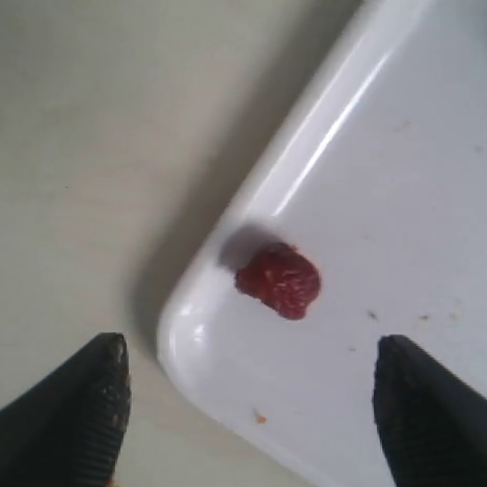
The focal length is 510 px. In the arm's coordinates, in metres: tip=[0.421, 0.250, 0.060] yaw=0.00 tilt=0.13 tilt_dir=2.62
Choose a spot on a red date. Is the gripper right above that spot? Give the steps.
Red date: at (277, 278)
Spot straight below the gripper: (266, 275)
Gap right in the image ≈ 0.004 m
Gap up in the image ≈ -0.001 m
Image right, in the arm's axes = (cos(yaw), sin(yaw)) = (cos(0.00), sin(0.00)) = (1.000, 0.000)
Image up, in the arm's axes = (-sin(yaw), cos(yaw)) = (0.000, 1.000)
Move = gap right * image right + gap up * image up = 0.004 * (1.000, 0.000) + (-0.001) * (0.000, 1.000) = (0.004, -0.001) m
Goal = tip + move = (0.421, 0.250) + (0.004, -0.001) = (0.425, 0.249) m
Distance to move = sqrt(0.004^2 + (-0.001)^2) = 0.004 m
Lined up (within 0.02 m)? 0.004 < 0.02, so yes
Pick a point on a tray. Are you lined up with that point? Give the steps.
Tray: at (439, 208)
Spot straight below the gripper: (266, 275)
Gap right in the image ≈ 0.060 m
Gap up in the image ≈ 0.020 m
Image right, in the arm's axes = (cos(yaw), sin(yaw)) = (cos(0.00), sin(0.00)) = (1.000, 0.000)
Image up, in the arm's axes = (-sin(yaw), cos(yaw)) = (0.000, 1.000)
Move = gap right * image right + gap up * image up = 0.060 * (1.000, 0.000) + 0.020 * (0.000, 1.000) = (0.060, 0.020) m
Goal = tip + move = (0.421, 0.250) + (0.060, 0.020) = (0.481, 0.270) m
Distance to move = sqrt(0.060^2 + 0.020^2) = 0.063 m
Lined up (within 0.02 m)? 0.063 >= 0.02, so no
